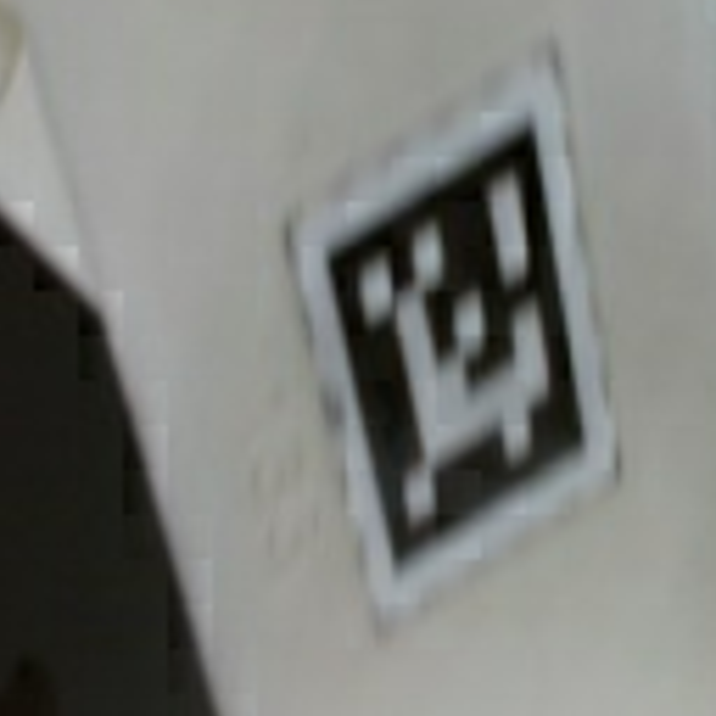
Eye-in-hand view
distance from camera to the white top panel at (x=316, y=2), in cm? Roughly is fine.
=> I'd say 8 cm.
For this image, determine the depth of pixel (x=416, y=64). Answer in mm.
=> The depth is 76 mm.
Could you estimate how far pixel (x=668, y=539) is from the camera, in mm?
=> 88 mm.
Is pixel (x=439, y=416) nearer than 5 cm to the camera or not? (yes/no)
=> No.
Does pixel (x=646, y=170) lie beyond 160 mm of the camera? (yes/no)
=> No.
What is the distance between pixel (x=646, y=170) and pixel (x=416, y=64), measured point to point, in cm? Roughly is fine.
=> Looks like 2 cm.
